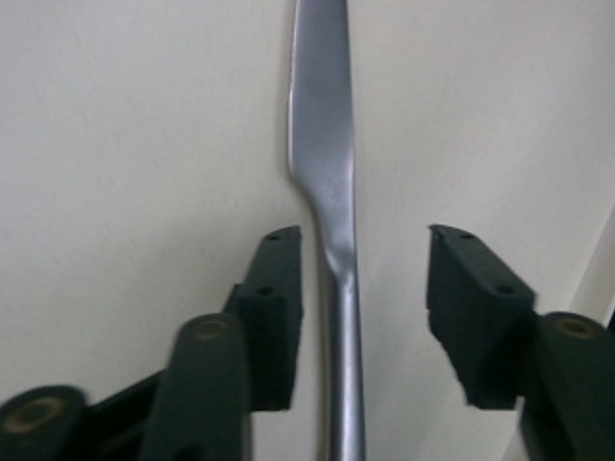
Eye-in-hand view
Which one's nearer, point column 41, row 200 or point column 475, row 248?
Point column 475, row 248
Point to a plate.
I'd need a view that shows the plate, and this one doesn't.
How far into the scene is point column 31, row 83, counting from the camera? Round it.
11cm
